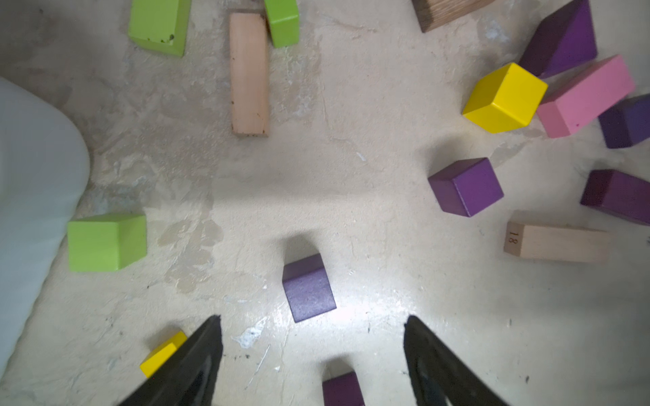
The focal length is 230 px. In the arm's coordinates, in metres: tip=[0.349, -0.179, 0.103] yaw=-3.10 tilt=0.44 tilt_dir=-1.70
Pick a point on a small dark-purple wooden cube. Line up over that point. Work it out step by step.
Small dark-purple wooden cube: at (309, 288)
Where the gripper would land: (308, 274)
Error right in the picture ≈ 0.001 m
Error up in the picture ≈ -0.008 m
Picture right, in the arm's axes = (cos(yaw), sin(yaw)) = (cos(-3.10), sin(-3.10)) = (-0.999, -0.042)
Picture up, in the arm's axes = (-sin(yaw), cos(yaw)) = (0.042, -0.999)
Move = error right × picture right + error up × picture up = 0.001 × (-0.999, -0.042) + (-0.008) × (0.042, -0.999) = (-0.001, 0.008) m
Target = tip + move = (0.349, -0.179) + (-0.001, 0.008) = (0.348, -0.171) m
Length of the move = √((-0.001)² + 0.008²) = 0.008 m
Already lined up (within 0.02 m)? 0.008 < 0.02, so yes
